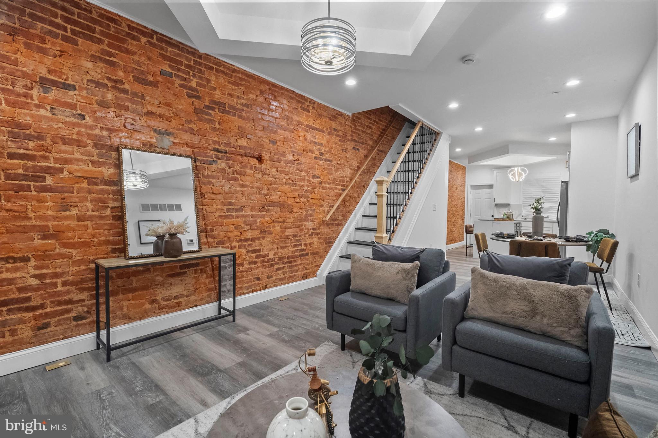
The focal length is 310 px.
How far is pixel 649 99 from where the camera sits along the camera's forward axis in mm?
3283

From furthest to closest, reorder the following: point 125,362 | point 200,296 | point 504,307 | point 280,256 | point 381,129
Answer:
point 381,129, point 280,256, point 200,296, point 125,362, point 504,307

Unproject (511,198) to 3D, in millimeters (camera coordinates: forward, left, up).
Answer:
(9844, -5864, 661)

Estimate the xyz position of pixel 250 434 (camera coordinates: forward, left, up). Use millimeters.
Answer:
(1113, 287, -784)

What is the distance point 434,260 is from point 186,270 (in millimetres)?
2561

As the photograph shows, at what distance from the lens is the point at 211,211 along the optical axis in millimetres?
3477

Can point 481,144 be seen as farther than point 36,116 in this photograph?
Yes

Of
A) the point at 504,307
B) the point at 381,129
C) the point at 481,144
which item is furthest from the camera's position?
the point at 481,144

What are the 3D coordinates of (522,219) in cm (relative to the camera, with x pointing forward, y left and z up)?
(876, -555, -3)

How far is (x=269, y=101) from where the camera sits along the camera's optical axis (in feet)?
13.3

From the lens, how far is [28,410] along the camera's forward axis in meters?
1.89

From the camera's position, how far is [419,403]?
1.29 meters

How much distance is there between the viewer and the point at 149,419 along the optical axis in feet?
6.02

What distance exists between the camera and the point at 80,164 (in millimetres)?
2564

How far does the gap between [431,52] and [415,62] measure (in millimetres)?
240

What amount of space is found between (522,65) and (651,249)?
232cm

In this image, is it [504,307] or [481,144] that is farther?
[481,144]

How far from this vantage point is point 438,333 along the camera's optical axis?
266 cm

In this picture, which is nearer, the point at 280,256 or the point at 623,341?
the point at 623,341

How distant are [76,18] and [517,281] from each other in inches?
156

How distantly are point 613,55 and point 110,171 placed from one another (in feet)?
17.1

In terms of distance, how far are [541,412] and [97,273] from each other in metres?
3.39

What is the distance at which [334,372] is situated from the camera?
61.6 inches
